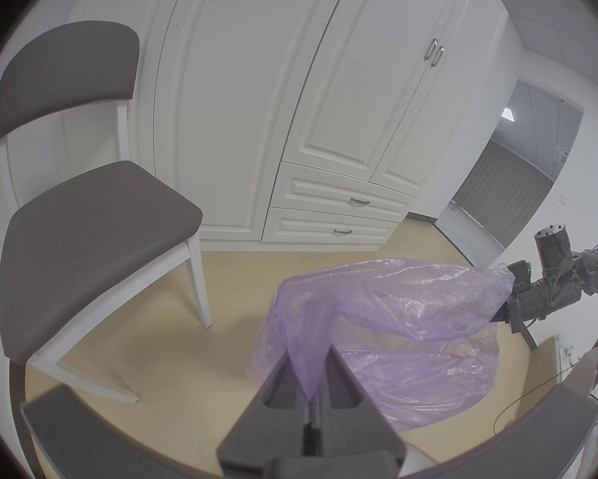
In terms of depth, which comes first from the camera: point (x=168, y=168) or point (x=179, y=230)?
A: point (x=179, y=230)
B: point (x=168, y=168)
A
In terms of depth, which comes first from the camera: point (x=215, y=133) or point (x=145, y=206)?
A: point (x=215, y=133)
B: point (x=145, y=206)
B
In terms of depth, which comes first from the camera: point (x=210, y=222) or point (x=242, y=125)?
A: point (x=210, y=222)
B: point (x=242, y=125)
B
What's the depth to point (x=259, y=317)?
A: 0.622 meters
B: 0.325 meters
A
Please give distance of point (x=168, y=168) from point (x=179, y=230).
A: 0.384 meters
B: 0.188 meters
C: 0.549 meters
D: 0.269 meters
A
